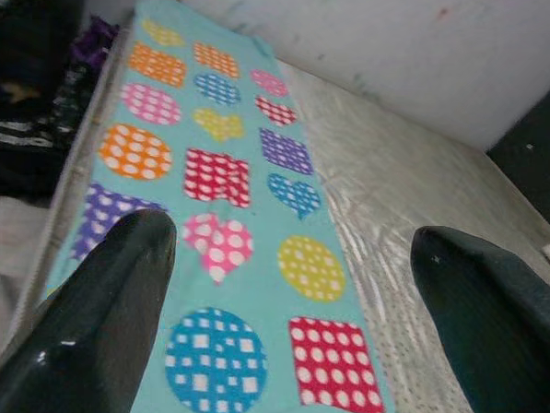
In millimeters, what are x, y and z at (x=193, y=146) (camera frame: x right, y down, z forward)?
(-157, -116, 728)

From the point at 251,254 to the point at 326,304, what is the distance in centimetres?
14.4

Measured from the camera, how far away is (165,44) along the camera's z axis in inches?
37.59

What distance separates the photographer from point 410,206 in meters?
1.019

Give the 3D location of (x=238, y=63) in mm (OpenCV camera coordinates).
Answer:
(-108, -420, 1107)

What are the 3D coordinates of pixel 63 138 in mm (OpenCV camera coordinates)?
(-497, -158, 876)

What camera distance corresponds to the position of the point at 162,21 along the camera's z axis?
103.7 cm

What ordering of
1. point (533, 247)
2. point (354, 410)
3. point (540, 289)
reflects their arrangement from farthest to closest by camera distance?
point (533, 247)
point (354, 410)
point (540, 289)

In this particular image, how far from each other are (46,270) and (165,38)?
0.741 m

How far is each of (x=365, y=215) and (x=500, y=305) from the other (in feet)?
2.691

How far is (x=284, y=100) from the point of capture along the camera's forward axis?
1.101m

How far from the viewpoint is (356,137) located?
118.2 cm

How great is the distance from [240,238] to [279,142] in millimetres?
366

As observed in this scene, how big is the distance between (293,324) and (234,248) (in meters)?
0.146

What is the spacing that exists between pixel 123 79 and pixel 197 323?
0.541 metres

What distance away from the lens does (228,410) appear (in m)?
0.409

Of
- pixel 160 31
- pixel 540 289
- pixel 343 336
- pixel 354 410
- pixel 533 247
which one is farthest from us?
pixel 533 247

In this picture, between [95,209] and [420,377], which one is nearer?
[95,209]

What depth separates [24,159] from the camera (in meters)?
0.887

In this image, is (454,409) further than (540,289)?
Yes

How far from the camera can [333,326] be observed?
1.881ft

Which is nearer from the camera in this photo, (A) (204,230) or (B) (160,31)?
(A) (204,230)

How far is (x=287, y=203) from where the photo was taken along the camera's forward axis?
74.6 cm
